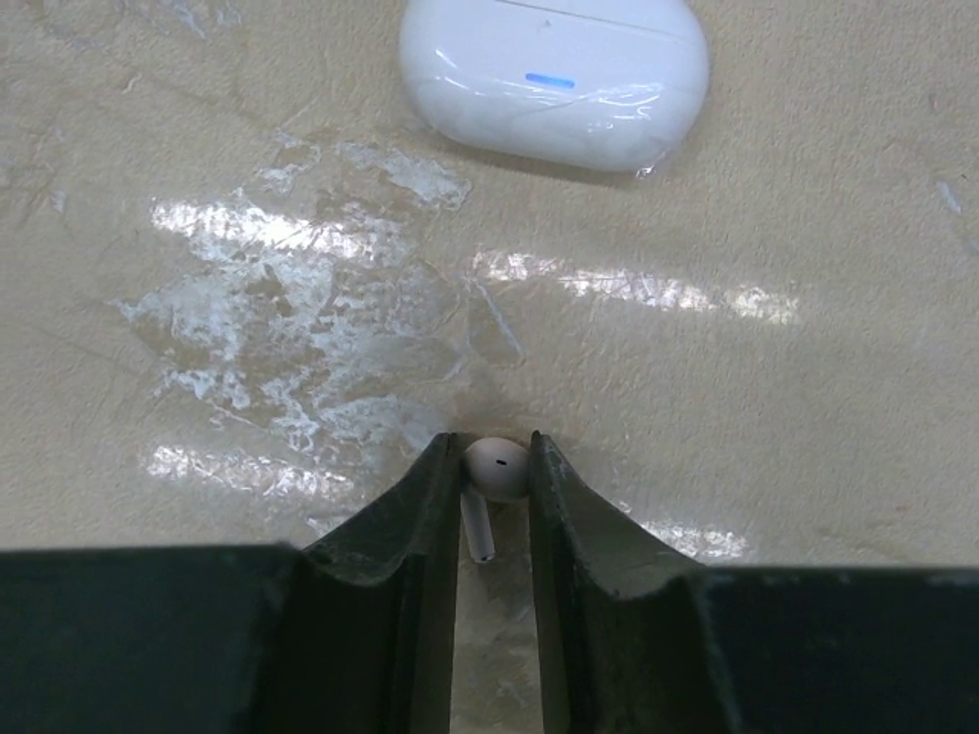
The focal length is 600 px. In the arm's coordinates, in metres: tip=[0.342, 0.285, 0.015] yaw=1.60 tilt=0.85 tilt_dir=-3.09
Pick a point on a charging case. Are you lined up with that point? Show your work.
Charging case: pixel (578, 83)
Where the gripper would land, going straight down: (496, 446)
Error right in the image ~ 0.018 m
Error up in the image ~ 0.077 m
Image right, in the arm's axes = (cos(yaw), sin(yaw)) = (cos(1.60), sin(1.60)) = (-0.029, 1.000)
Image up, in the arm's axes = (-sin(yaw), cos(yaw)) = (-1.000, -0.029)
Move = error right * image right + error up * image up = 0.018 * (-0.029, 1.000) + 0.077 * (-1.000, -0.029) = (-0.078, 0.016) m
Target = tip + move = (0.342, 0.285) + (-0.078, 0.016) = (0.264, 0.301) m
Length of the move = sqrt((-0.078)**2 + 0.016**2) = 0.080 m
Lined up (within 0.02 m)? 0.080 >= 0.02, so no
